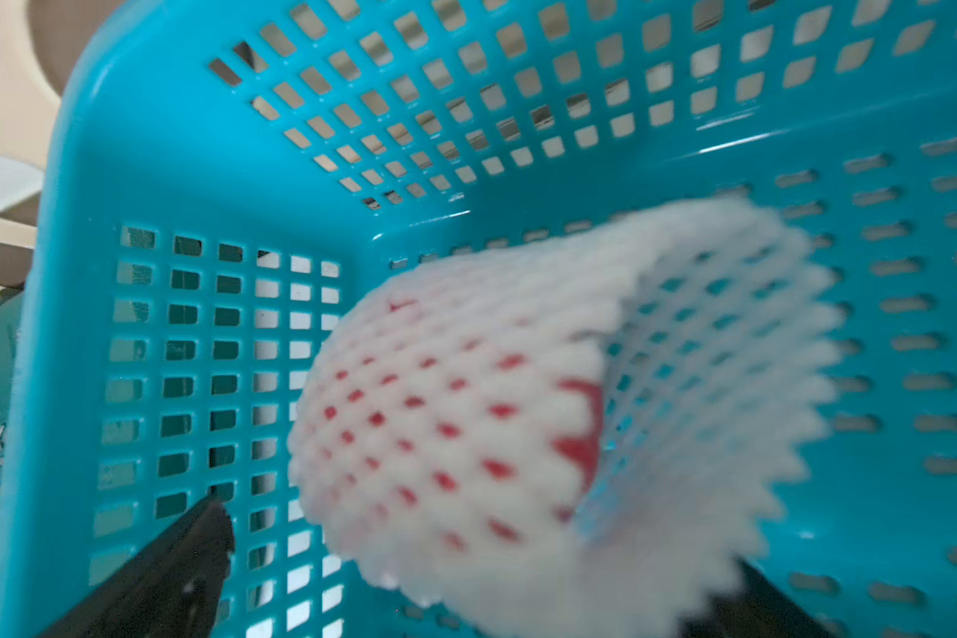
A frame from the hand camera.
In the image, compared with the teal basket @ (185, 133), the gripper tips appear lower.
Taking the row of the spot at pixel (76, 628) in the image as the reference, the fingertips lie above it.
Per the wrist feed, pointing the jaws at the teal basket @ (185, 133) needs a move up.
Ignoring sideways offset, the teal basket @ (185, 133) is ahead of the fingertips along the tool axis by 7.1cm.
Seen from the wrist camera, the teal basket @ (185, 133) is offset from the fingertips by 7.7cm left.
